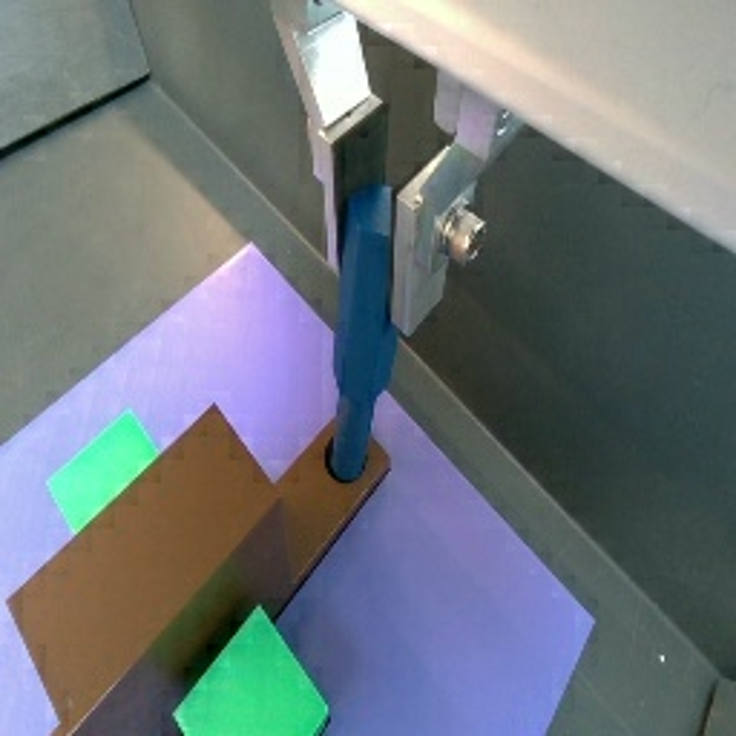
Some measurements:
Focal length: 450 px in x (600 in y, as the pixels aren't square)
Figure out whether the spot at pixel (596, 677) or the spot at pixel (41, 208) is nearer the camera.
Answer:
spot at pixel (596, 677)
Figure out whether the spot at pixel (392, 268) or the spot at pixel (179, 415) is nearer the camera.
Answer:
spot at pixel (392, 268)
Figure out whether the spot at pixel (372, 484) or the spot at pixel (326, 38) is nearer the camera.
Answer:
spot at pixel (326, 38)
Work out how far the spot at pixel (263, 556) is from the camera's viewpoint. Report lengths in millimeters. Digits only.
Answer:
135
